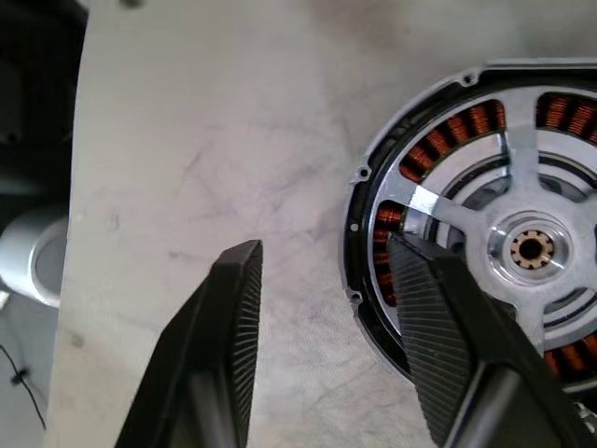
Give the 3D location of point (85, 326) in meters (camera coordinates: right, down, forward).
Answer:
(-0.092, 0.044, 0.160)

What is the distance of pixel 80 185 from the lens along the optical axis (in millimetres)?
152

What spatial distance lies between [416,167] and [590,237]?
0.155ft

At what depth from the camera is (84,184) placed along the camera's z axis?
0.496ft

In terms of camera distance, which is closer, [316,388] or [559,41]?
[559,41]

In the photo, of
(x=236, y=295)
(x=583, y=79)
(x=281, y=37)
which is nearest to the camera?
(x=236, y=295)

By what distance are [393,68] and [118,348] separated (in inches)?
6.09

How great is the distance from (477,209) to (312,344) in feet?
0.244

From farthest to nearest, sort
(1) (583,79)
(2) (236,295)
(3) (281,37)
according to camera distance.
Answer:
1. (3) (281,37)
2. (1) (583,79)
3. (2) (236,295)

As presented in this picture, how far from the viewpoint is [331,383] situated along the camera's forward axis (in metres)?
0.137

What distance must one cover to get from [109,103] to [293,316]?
0.362 ft

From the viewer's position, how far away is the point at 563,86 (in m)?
0.093

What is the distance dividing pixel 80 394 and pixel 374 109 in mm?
174

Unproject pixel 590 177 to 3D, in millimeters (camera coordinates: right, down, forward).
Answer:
(78, -13, 96)

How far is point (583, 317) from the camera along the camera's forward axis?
0.320 ft

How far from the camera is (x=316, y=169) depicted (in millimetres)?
129

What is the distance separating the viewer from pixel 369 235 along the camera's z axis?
111mm

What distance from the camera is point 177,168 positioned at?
0.141 meters

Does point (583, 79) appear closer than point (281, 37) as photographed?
Yes

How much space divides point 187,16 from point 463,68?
9.7cm

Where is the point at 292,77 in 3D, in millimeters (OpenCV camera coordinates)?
(-1, -52, 127)

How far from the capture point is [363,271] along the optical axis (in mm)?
114

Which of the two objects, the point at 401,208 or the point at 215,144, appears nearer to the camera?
the point at 401,208
